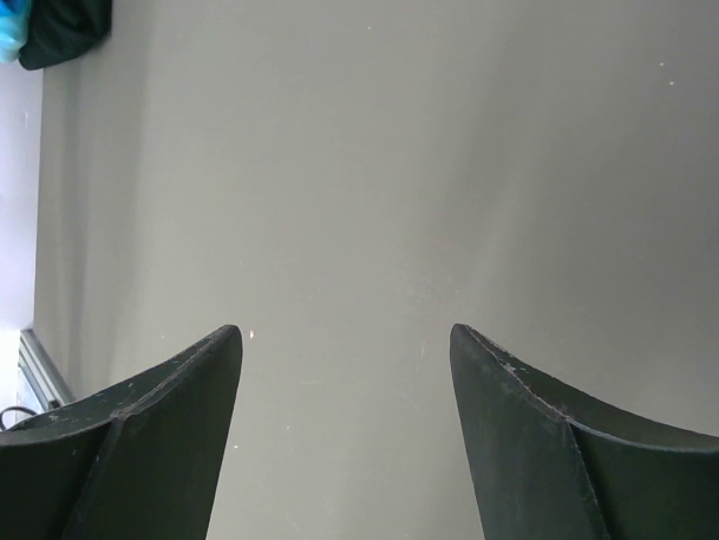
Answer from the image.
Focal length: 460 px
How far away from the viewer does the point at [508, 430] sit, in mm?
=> That's 96 millimeters.
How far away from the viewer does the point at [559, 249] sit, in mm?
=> That's 211 millimeters.
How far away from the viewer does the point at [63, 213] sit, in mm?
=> That's 668 millimeters.
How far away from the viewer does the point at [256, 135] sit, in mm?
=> That's 353 millimeters.
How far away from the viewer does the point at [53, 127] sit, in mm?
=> That's 671 millimeters.
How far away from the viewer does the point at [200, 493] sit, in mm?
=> That's 107 millimeters.
